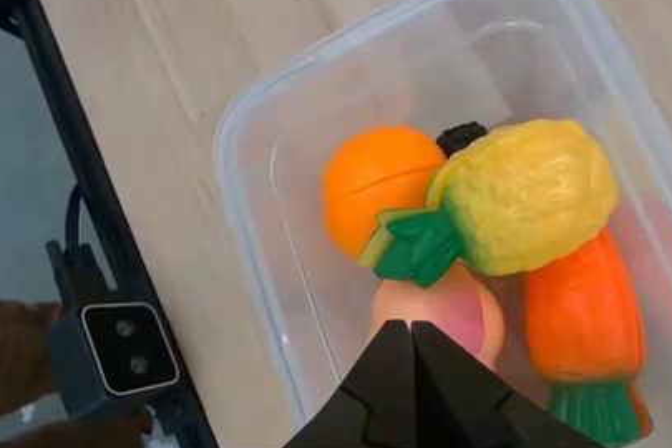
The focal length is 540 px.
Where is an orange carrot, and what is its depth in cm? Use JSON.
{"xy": [586, 339], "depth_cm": 17.7}
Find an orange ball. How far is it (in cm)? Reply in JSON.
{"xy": [387, 161], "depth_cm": 19.4}
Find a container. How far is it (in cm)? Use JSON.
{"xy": [493, 50], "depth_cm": 23.5}
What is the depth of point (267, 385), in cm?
25.7
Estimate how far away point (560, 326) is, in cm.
18.0
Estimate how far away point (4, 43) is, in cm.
146.9
